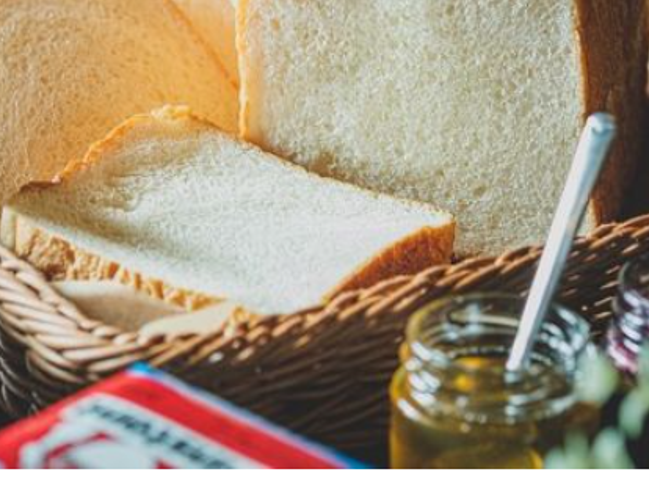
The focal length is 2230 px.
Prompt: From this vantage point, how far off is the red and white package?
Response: About 57.5 centimeters

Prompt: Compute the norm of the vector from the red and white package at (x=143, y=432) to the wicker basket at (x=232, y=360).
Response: About 6.9 centimeters

